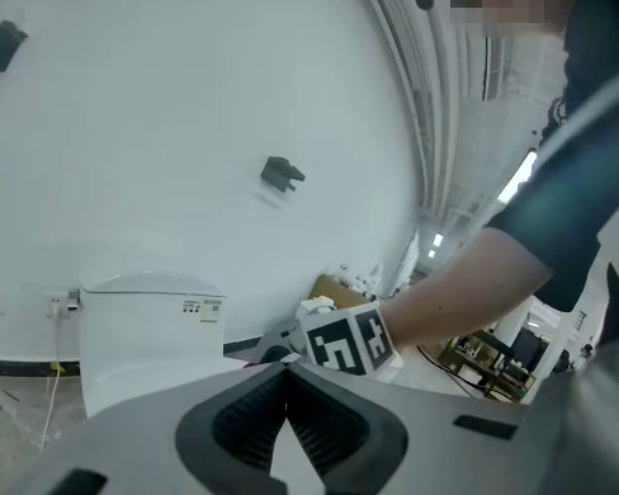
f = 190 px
Does the camera see pixel (244, 211) from a shorter distance than the toilet tank at pixel (150, 328)? Answer yes or no.
=> No
Does the camera see pixel (419, 220) from a shorter distance than pixel (299, 353)? Answer yes or no.
=> No
Does the camera see pixel (384, 151) from a shorter distance than pixel (244, 293)? Answer yes or no.
=> No
Does the camera see pixel (151, 354) from a shorter distance than pixel (310, 290)? Answer yes or no.
=> Yes
What's the 3D distance pixel (310, 290) to the toilet tank at pixel (150, 328) in cm? A rough figure will do.
=> Estimated: 122 centimeters.
Estimate the real-world distance between pixel (244, 211) and pixel (244, 293). Use cm. A rough figure will do.
=> Just about 44 centimeters.
